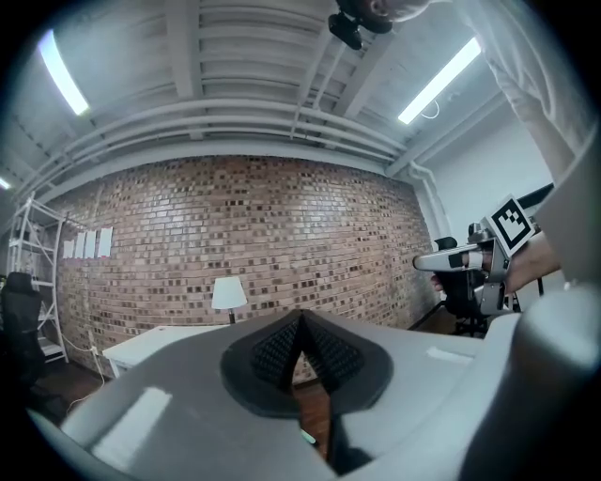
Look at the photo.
How far off is point (x=397, y=224) from whoever took this picture (cm)? Just the number.
Answer: 184
How far away does point (x=414, y=198) sit from the point where this was shot (cm)? Just the number.
Answer: 227
Of point (x=408, y=222) and point (x=256, y=223), which is a longer way from the camera?
Answer: point (x=408, y=222)
Does the camera see point (x=285, y=217) from a shorter distance than point (x=264, y=271)?
Answer: No
For this image, determine the depth of point (x=309, y=169). [cm] Just the number.
Answer: 156
Distance, point (x=397, y=224) to point (x=309, y=169) (cm)? Just the number.
Answer: 148
